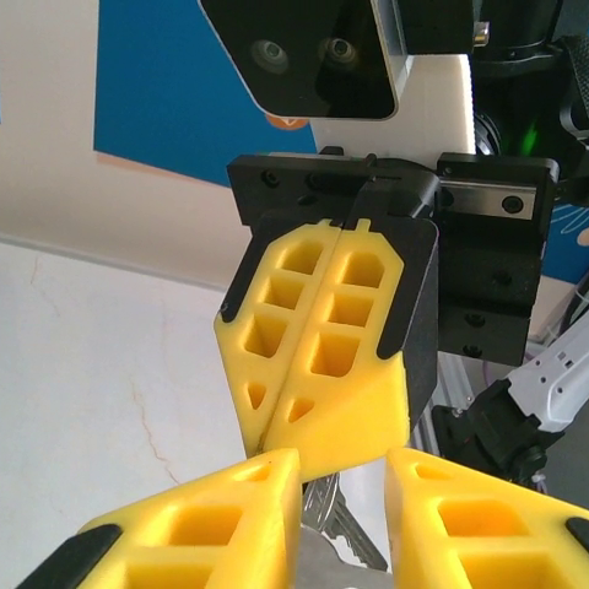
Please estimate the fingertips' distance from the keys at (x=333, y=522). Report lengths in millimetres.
About 43 mm
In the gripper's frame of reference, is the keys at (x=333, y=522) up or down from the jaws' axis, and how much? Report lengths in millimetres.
Down: 38 mm
